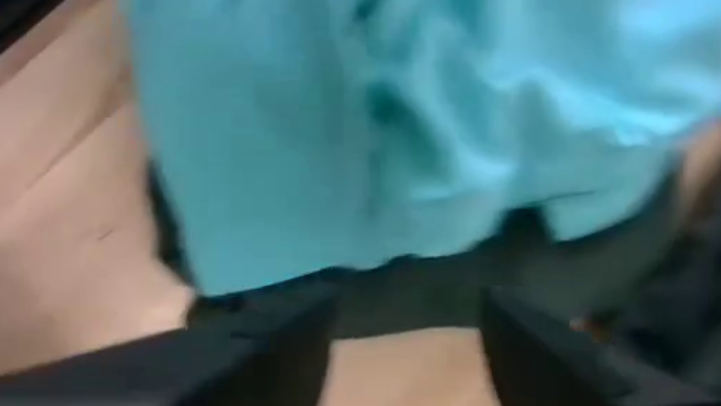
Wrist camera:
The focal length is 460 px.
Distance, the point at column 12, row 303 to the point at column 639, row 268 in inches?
13.8
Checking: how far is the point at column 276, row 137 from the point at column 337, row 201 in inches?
1.5
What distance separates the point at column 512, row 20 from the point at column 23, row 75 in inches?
9.5
